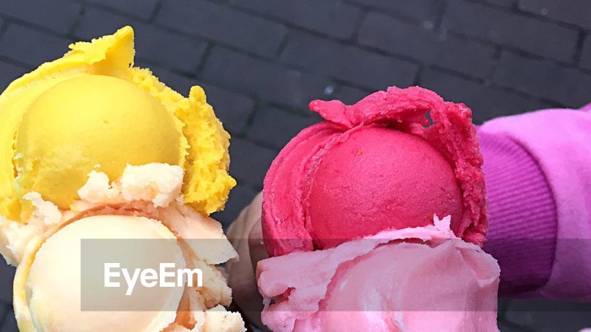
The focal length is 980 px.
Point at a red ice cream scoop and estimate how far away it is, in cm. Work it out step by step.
Location: (376, 172)
Edges: (264, 200), (477, 146)
Span in the image = √((477 − 264)² + (200 − 146)²) = 220 px
Real span ≈ 6.2 cm
Distance from the camera = focal length × real span ÷ span in the image = 980 × 6.2 ÷ 220 = 27.6 cm
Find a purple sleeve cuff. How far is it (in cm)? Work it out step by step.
Location: (518, 215)
Edges: (505, 136), (531, 292)
Span in the image = √((531 − 505)² + (292 − 136)²) = 158 px
Real span ≈ 5.5 cm
Distance from the camera = focal length × real span ÷ span in the image = 980 × 5.5 ÷ 158 = 34.1 cm
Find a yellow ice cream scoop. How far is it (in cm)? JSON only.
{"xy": [97, 131], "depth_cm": 26.0}
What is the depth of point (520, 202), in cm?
34.2
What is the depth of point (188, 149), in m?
0.276
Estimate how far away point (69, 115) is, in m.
0.262
